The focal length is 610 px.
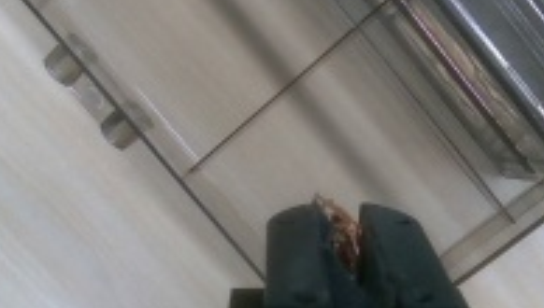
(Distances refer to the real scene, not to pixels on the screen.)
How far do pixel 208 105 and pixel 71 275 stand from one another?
0.317 ft

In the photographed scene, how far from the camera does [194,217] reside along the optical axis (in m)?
0.262

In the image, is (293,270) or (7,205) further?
(7,205)

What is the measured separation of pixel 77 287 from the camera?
0.873ft

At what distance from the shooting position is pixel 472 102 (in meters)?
0.256

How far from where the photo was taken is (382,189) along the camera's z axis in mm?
259

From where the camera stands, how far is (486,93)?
255 mm

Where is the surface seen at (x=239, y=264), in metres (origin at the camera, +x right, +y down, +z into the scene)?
(-0.014, 0.048, 0.263)

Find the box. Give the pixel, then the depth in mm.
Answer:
[279,88], 259 mm

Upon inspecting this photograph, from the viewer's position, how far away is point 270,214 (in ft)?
0.858

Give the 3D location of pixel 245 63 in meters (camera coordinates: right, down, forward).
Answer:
(-0.011, -0.037, 0.259)

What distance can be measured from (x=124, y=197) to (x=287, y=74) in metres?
0.087

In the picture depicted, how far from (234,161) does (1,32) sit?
4.38 inches

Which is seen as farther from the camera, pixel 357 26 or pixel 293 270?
pixel 357 26

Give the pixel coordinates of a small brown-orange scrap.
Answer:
[337,236]

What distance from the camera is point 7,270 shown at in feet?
0.876

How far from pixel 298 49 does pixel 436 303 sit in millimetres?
191

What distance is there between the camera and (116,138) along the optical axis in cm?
18.0
